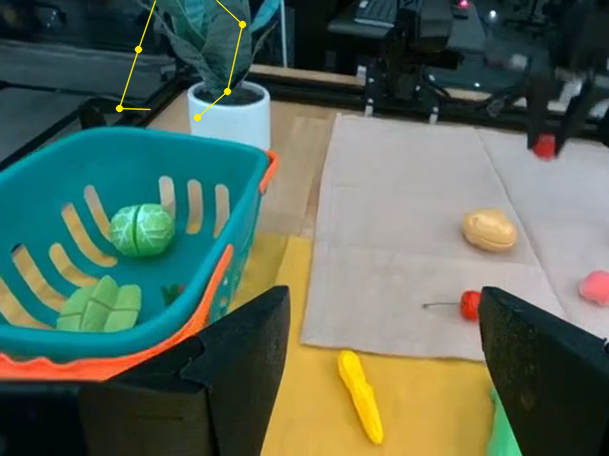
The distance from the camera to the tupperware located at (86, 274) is 35.0 centimetres.
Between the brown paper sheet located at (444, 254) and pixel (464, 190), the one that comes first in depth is the brown paper sheet located at (444, 254).
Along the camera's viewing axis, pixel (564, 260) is 39.6 centimetres out.
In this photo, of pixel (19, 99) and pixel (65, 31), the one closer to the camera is pixel (19, 99).
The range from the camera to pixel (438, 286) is 35.8 centimetres.
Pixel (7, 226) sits 28.6 centimetres from the camera.
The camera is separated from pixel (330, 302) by 34.0 centimetres.
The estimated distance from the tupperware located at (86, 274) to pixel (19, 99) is 281.6 centimetres.
